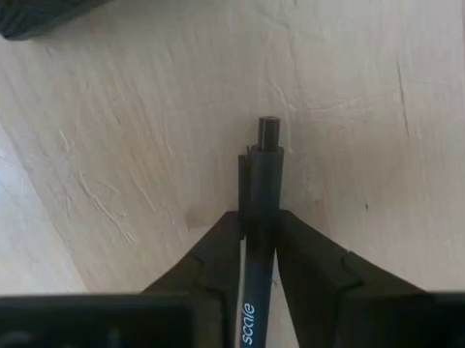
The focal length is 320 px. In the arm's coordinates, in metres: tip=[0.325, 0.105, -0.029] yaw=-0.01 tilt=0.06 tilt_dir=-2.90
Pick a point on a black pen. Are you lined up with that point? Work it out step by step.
Black pen: at (261, 183)
Spot straight below the gripper: (259, 226)
Offset right in the picture ≈ 0.000 m
Offset up in the picture ≈ 0.023 m
Picture right, in the arm's axes = (cos(yaw), sin(yaw)) = (cos(-0.01), sin(-0.01)) = (1.000, -0.010)
Picture up, in the arm's axes = (-sin(yaw), cos(yaw)) = (0.010, 1.000)
Move = offset right × picture right + offset up × picture up = 0.000 × (1.000, -0.010) + 0.023 × (0.010, 1.000) = (0.000, 0.023) m
New position = tip + move = (0.325, 0.105) + (0.000, 0.023) = (0.325, 0.128) m
Length of the move = √(0.000² + 0.023²) = 0.023 m
Lined up (within 0.02 m)? 0.023 ≥ 0.02, so no
